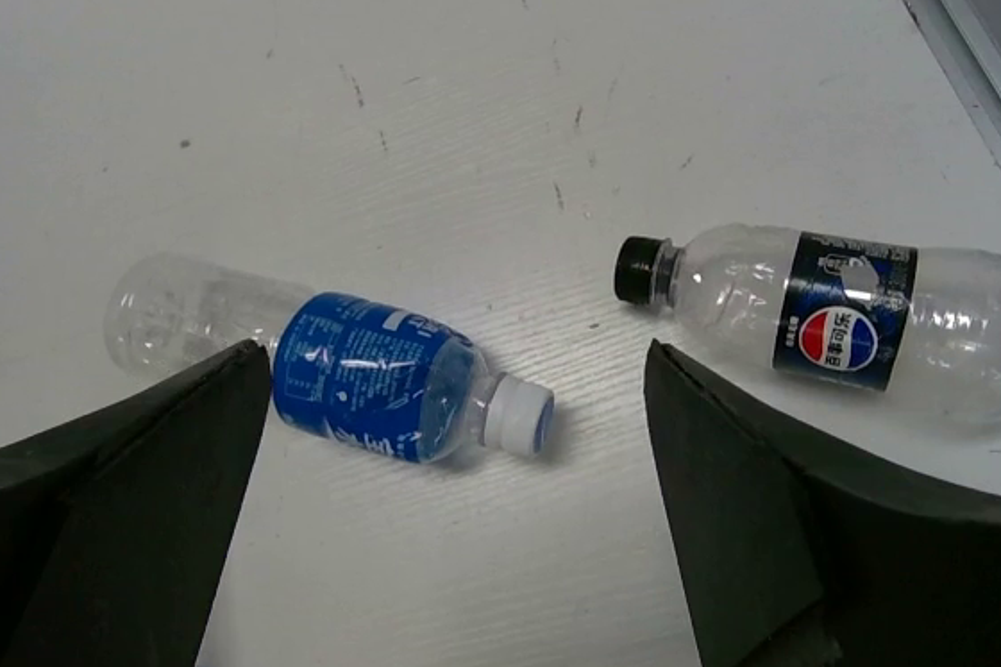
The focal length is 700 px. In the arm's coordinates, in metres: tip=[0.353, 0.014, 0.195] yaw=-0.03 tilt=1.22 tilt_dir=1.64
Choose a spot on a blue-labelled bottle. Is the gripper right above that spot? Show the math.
Blue-labelled bottle: at (374, 378)
Going straight down, the gripper lands at: (571, 443)
Offset right in the picture: about -0.072 m
Offset up in the picture: about 0.021 m
Picture right, in the arm's axes = (cos(yaw), sin(yaw)) = (cos(-0.03), sin(-0.03)) = (1.000, -0.030)
Picture up, in the arm's axes = (-sin(yaw), cos(yaw)) = (0.030, 1.000)
Move = offset right * picture right + offset up * picture up = -0.072 * (1.000, -0.030) + 0.021 * (0.030, 1.000) = (-0.071, 0.023) m
Target = tip + move = (0.353, 0.014) + (-0.071, 0.023) = (0.282, 0.037) m
Distance to move = sqrt((-0.071)^2 + 0.023^2) = 0.075 m
Lined up (within 0.02 m)? 0.075 >= 0.02, so no
